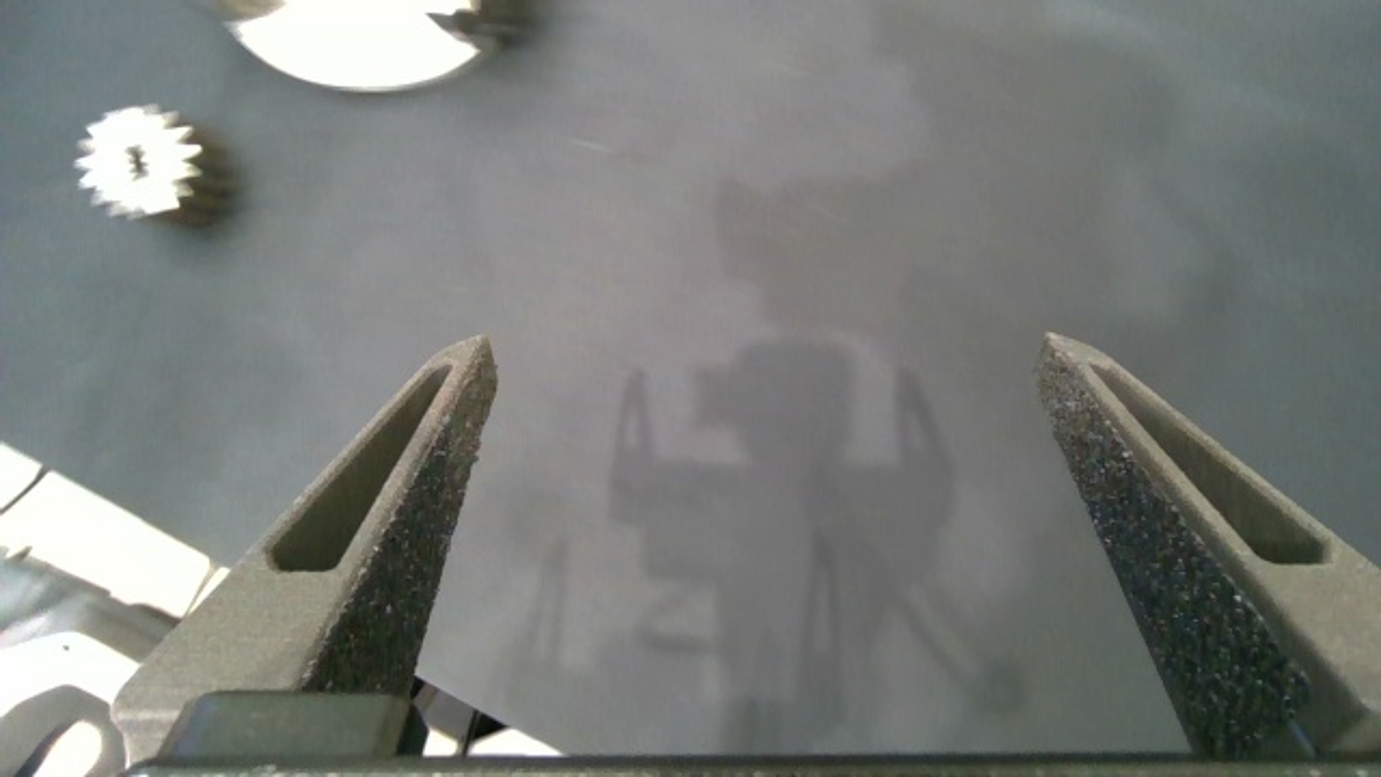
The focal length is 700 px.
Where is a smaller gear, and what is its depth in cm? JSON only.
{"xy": [156, 175], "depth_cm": 26.7}
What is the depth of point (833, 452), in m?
0.268
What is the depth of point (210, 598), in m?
0.073
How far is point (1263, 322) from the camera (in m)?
0.246
